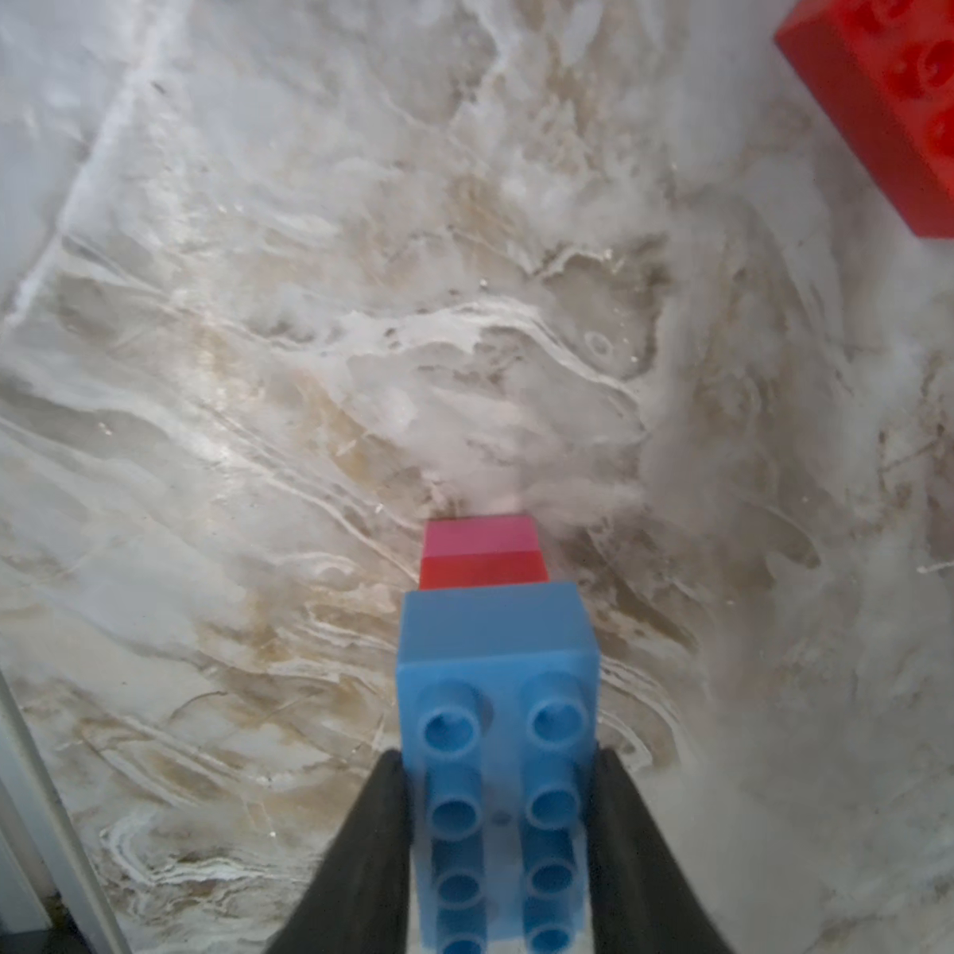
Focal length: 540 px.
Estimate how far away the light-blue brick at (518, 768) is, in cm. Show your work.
Physical size ≈ 3.0 cm
Edges: (406, 768), (590, 768)
Size in pixels = 590 - 406 = 184 px
Distance from the camera = focal length × physical size / size in pixels = 540 × 3.0 / 184 = 8.8 cm
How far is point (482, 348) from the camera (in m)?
0.140
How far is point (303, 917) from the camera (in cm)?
6.1
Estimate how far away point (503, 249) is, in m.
0.131
